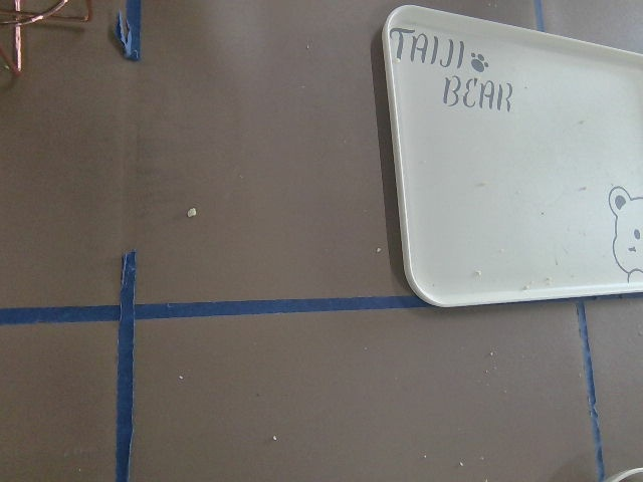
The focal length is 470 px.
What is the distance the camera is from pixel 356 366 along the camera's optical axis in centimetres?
35.1

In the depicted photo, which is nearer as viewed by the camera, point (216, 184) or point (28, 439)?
point (28, 439)

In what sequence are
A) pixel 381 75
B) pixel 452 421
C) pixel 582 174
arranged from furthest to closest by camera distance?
1. pixel 582 174
2. pixel 381 75
3. pixel 452 421

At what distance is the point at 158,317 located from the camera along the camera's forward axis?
0.307 meters

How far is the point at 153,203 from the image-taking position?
0.317m

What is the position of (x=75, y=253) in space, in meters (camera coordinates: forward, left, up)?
(0.295, 0.155, -0.006)

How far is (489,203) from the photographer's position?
422 millimetres

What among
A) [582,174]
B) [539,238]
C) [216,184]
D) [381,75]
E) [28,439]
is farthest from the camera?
[582,174]

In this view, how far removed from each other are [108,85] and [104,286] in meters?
0.137

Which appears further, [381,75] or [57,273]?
[381,75]

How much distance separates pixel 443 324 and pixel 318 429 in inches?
5.20

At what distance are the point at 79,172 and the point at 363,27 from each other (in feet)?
0.848

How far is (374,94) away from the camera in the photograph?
0.396 metres

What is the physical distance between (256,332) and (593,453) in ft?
1.086

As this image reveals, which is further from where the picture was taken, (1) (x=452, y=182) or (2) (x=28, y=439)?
(1) (x=452, y=182)

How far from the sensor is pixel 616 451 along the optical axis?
16.99 inches

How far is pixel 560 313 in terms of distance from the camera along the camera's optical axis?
43.3 cm

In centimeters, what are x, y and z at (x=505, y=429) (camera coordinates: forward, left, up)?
(39.1, -15.4, -15.5)

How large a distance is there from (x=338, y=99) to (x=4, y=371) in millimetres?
298

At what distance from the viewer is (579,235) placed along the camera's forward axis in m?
0.456

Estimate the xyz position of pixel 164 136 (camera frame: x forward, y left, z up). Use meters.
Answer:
(0.327, 0.110, 0.075)

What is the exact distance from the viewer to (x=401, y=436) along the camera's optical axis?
35.5cm

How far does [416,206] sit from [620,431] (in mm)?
293
